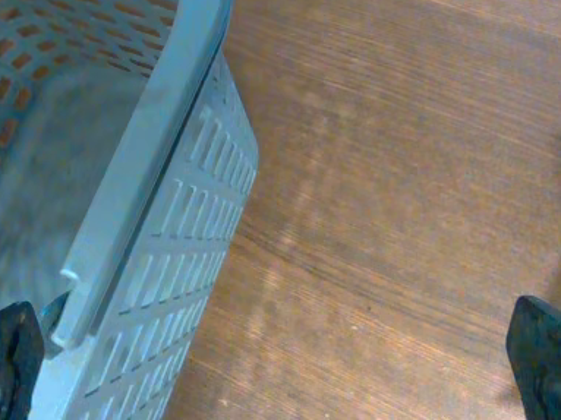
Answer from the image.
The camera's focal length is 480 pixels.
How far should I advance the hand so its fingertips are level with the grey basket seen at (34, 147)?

Roughly 0.328 m.

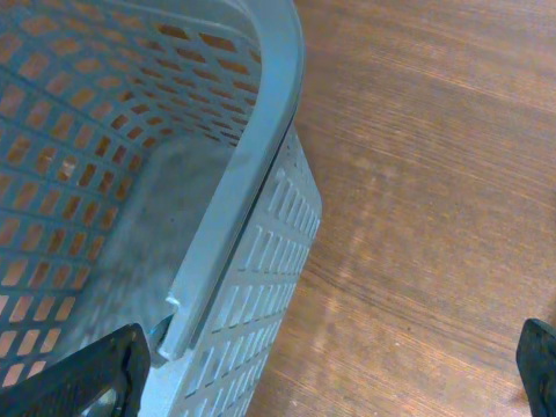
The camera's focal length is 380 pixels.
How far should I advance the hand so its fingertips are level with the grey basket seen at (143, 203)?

Roughly 0.327 m.

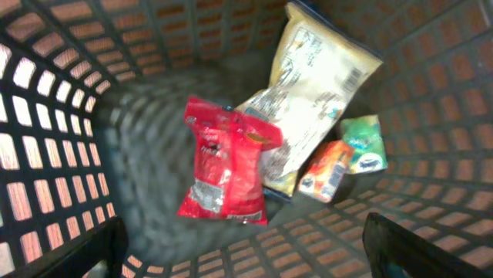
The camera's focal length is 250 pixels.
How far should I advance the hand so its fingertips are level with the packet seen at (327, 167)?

Roughly 0.184 m.

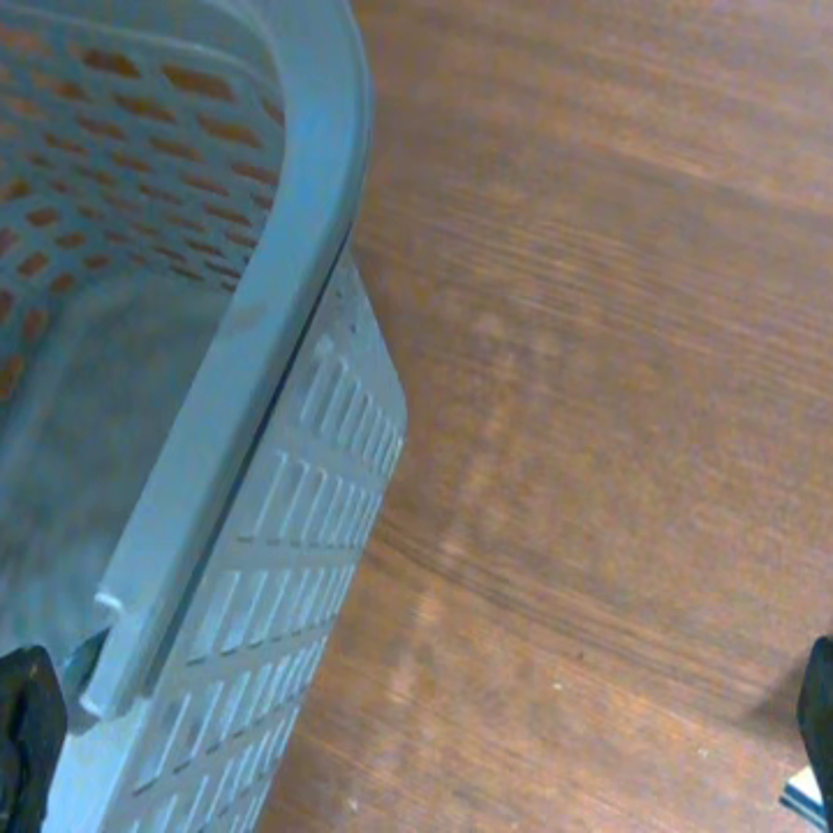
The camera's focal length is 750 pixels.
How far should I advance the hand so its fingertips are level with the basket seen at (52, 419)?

Roughly 0.322 m.

